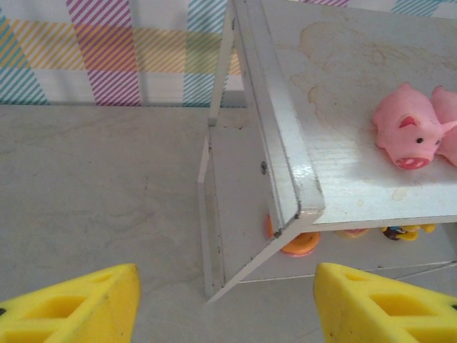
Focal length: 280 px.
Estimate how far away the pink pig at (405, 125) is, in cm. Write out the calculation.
True size ≈ 4.0 cm
Endpoints: (379, 103), (435, 151)
Size in the image = √((435 - 379)² + (151 - 103)²) = 74 px
Distance = focal length × true size / size in the image = 280 × 4.0 / 74 = 15.1 cm
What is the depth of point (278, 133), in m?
0.132
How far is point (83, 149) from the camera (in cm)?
50.5
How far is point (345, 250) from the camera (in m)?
0.316
